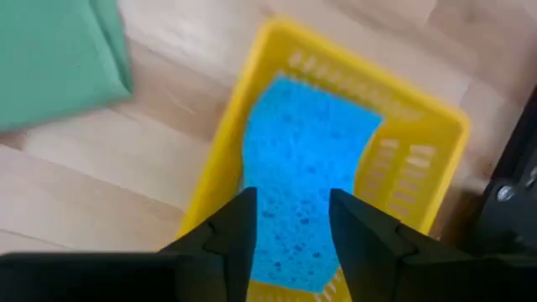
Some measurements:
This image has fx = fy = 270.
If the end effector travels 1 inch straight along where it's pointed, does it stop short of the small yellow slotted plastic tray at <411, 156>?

yes

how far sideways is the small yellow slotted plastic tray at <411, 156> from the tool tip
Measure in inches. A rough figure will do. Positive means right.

3

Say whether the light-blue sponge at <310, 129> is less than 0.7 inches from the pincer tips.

no

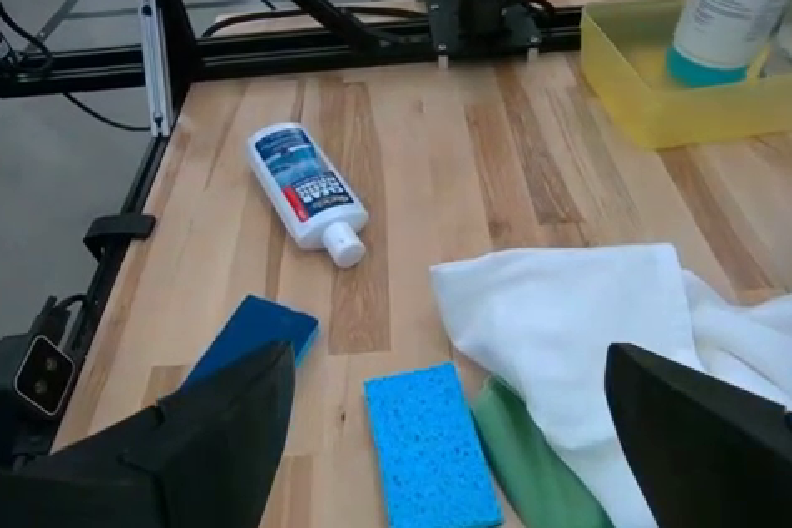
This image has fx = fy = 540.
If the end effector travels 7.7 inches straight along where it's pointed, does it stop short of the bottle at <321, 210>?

yes

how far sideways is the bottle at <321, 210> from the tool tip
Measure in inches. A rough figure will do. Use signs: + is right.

-3

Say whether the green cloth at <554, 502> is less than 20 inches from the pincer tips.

yes

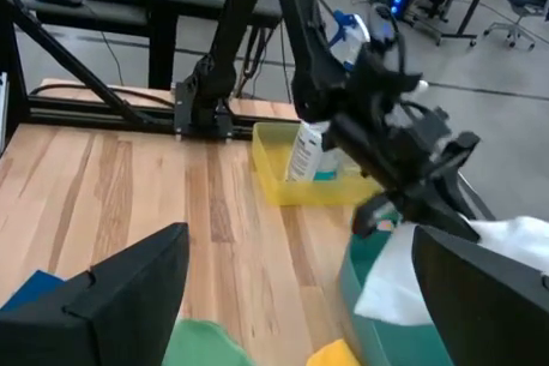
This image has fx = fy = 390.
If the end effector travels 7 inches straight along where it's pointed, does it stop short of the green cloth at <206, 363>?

yes

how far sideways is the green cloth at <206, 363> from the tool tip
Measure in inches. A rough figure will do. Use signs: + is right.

-3

